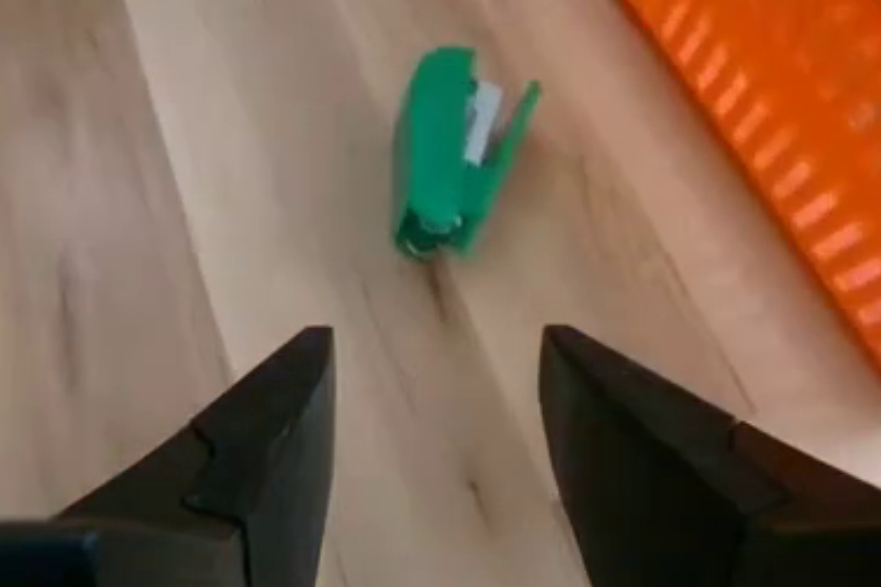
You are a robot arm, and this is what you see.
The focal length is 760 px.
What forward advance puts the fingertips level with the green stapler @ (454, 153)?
about 0.037 m
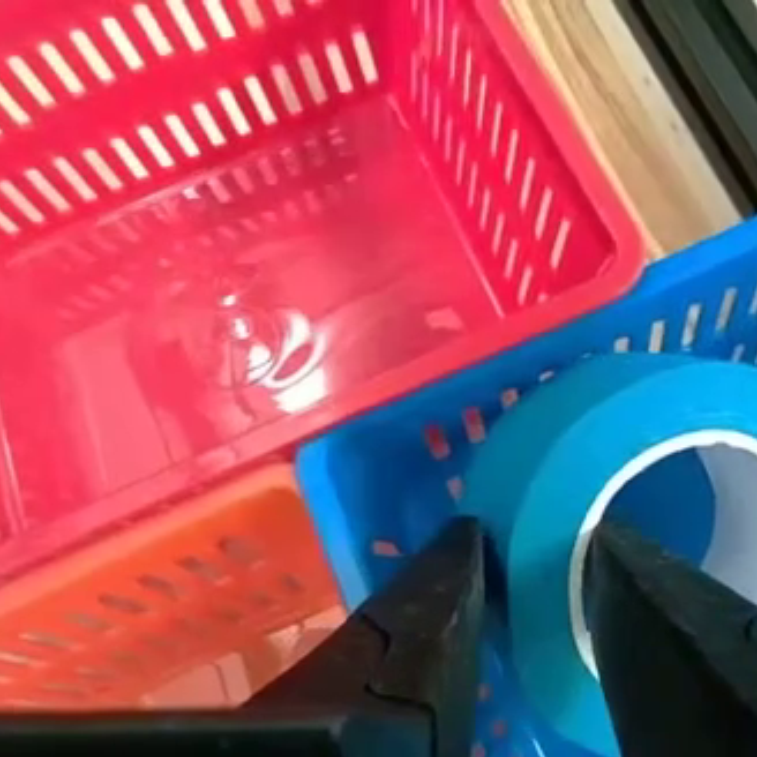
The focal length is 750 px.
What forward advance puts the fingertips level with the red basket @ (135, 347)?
about 0.082 m
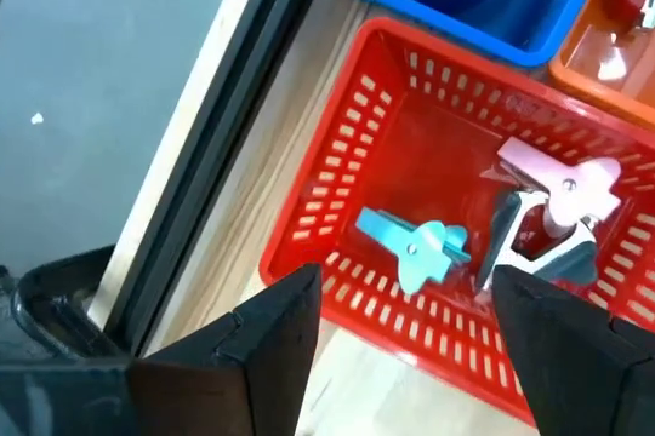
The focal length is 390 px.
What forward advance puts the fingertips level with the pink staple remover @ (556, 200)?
about 0.051 m
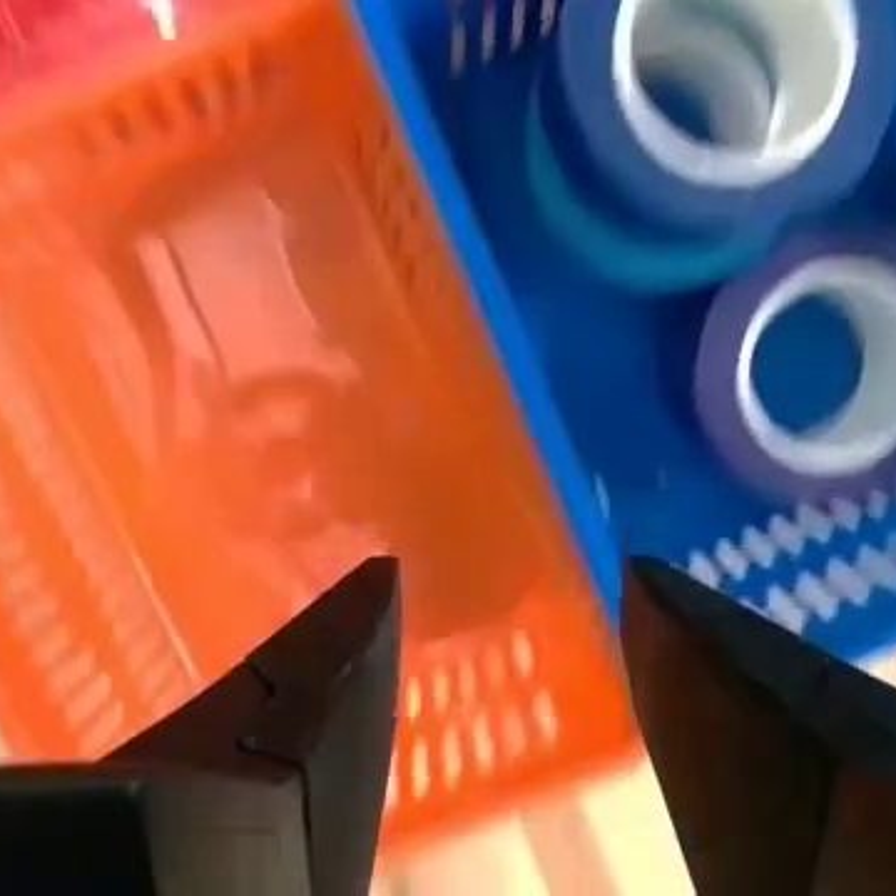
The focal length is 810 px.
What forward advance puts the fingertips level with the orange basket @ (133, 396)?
about 0.089 m
